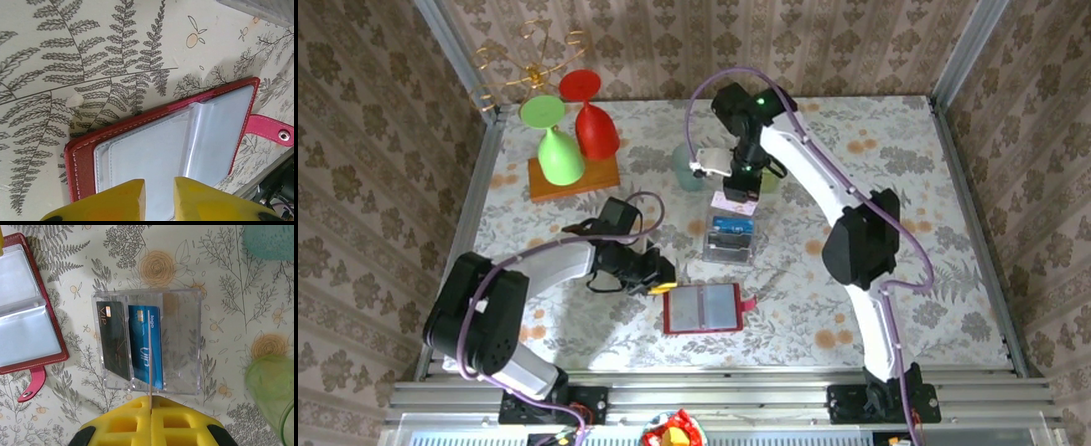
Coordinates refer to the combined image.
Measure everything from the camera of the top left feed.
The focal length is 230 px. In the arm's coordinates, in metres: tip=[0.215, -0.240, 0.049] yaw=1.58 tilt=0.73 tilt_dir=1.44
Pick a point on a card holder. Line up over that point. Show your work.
Card holder: at (159, 139)
Going straight down, the gripper lands at: (120, 153)
Error right in the image ≈ 0.026 m
Error up in the image ≈ -0.005 m (as if seen from straight overhead; perspective puts the point's pixel above the landing spot)
Image right, in the arm's axes = (cos(yaw), sin(yaw)) = (cos(1.58), sin(1.58)) = (-0.009, 1.000)
Image up, in the arm's axes = (-sin(yaw), cos(yaw)) = (-1.000, -0.009)
Move = error right × image right + error up × image up = 0.026 × (-0.009, 1.000) + (-0.005) × (-1.000, -0.009) = (0.005, 0.026) m
Target = tip + move = (0.215, -0.240) + (0.005, 0.026) = (0.220, -0.214) m
Length of the move = √(0.005² + 0.026²) = 0.026 m
Already lined up (within 0.02 m)? 0.026 ≥ 0.02, so no
